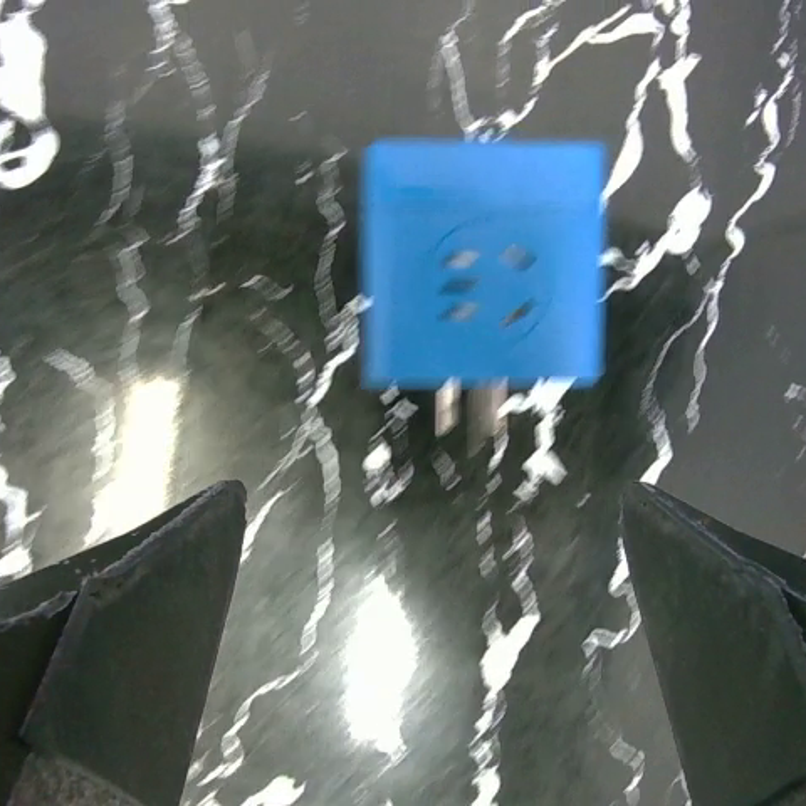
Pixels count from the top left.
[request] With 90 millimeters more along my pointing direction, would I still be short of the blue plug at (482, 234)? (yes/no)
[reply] no
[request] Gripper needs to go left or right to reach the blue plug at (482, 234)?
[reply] right
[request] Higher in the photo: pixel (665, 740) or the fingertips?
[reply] the fingertips
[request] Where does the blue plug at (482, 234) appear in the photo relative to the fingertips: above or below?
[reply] above
